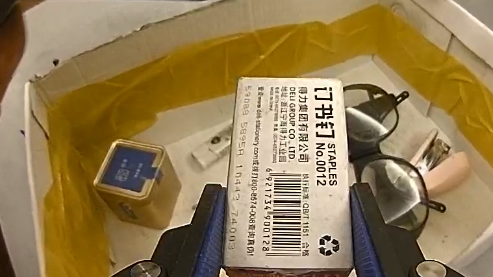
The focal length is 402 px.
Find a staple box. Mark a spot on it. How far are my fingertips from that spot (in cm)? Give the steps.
Where the fingertips would meet: at (286, 202), depth ≈ 12.9 cm
Staple box: at (286, 175), depth ≈ 11.8 cm
Ahead = object depth - fingertip depth = 11.8 - 12.9 = -1.1 cm
Right of the fingertips ≈ 0.0 cm
Down from the fingertips ≈ -1.1 cm
Distance = √(ahead² + right² + down²) = √((-1.1)² + 0.0² + (-1.1)²) = 1.6 cm
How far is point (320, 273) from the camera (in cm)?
10.5
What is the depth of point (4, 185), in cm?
31.6
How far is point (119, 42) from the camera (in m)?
0.259
